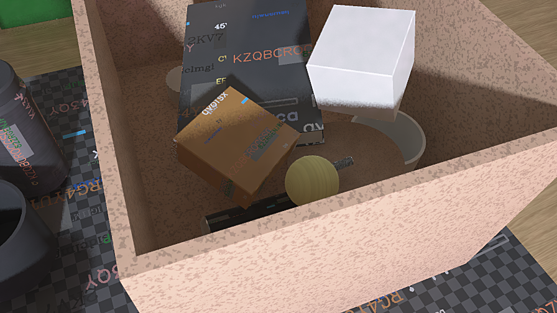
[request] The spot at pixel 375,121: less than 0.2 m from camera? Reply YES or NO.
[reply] NO.
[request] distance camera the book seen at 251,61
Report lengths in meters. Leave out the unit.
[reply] 0.412
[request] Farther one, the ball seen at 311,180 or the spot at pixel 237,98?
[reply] spot at pixel 237,98
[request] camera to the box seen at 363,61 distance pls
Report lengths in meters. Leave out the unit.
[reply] 0.310
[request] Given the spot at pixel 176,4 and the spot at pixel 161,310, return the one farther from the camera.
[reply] spot at pixel 176,4
